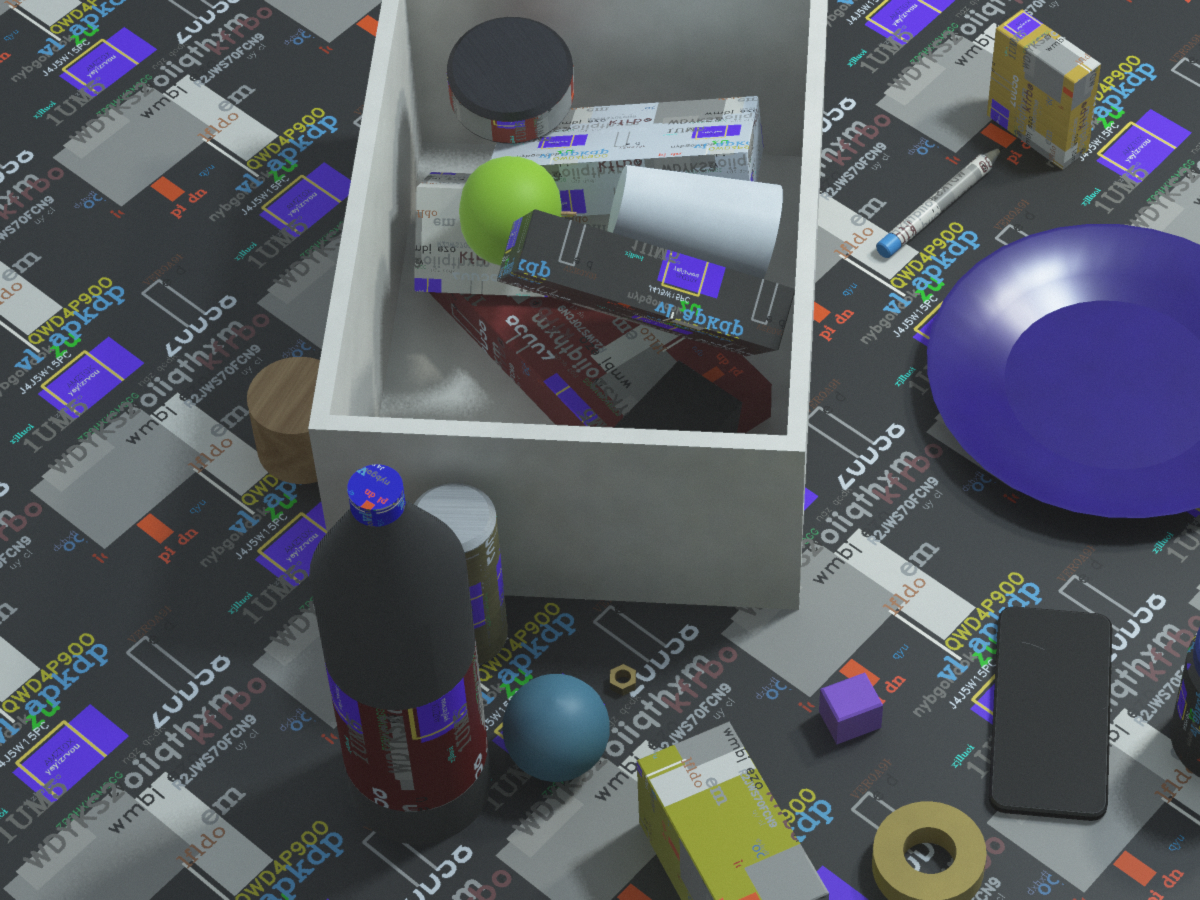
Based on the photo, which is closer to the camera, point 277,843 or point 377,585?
point 377,585

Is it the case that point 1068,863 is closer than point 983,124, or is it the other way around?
point 1068,863

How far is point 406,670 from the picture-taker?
1.693 meters

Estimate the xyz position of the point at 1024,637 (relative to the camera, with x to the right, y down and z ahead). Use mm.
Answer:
(269, 119, 1916)

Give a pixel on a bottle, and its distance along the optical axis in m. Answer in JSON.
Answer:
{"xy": [402, 663], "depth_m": 1.687}

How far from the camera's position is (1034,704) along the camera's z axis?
188.6 centimetres

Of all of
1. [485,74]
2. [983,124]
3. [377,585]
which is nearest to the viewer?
[377,585]

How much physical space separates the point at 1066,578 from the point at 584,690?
0.335 metres

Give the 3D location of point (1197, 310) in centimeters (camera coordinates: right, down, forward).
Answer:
(40.9, -9.5, 207.0)

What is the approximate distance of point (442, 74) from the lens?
7.004ft

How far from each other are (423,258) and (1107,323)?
0.469 metres

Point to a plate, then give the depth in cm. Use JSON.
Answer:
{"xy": [1078, 368], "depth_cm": 204.9}

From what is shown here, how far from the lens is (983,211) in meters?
2.141

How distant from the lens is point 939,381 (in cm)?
202.4

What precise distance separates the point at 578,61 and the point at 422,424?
394 mm

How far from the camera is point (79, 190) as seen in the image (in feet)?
7.150

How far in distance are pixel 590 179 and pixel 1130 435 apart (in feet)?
1.304

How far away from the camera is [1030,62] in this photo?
2115mm

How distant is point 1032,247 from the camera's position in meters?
2.092
